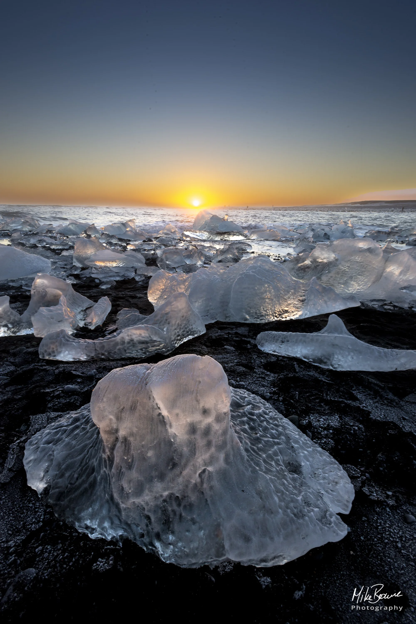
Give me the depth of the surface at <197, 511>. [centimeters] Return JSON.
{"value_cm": 70.2}

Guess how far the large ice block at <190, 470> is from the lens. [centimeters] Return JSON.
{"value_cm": 72.1}

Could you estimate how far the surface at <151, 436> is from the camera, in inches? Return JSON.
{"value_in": 28.9}

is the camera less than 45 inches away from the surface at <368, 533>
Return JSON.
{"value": true}

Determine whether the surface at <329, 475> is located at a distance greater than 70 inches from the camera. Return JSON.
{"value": false}

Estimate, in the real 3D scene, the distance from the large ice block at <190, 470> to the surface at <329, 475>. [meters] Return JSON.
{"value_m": 0.348}

